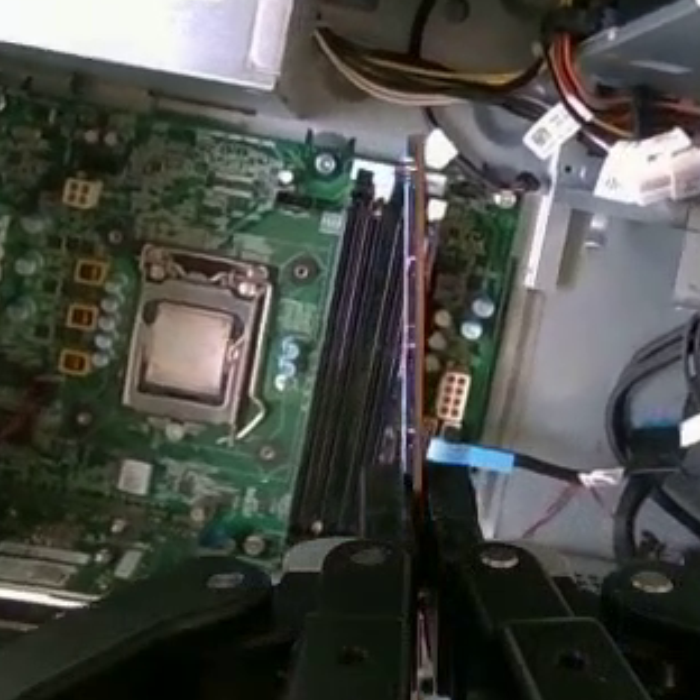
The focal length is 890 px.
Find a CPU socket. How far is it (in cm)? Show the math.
Pixel: (200, 317)
Opposite edges: (182, 420), (210, 254)
Apparent size = √((210 - 182)² + (420 - 254)²) = 168 px
Real size ≈ 6.7 cm
Depth = focal length × real size / apparent size = 890 × 6.7 / 168 = 35.5 cm
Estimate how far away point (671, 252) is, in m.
0.373
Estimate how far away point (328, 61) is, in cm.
35.8
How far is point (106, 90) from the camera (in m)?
0.354
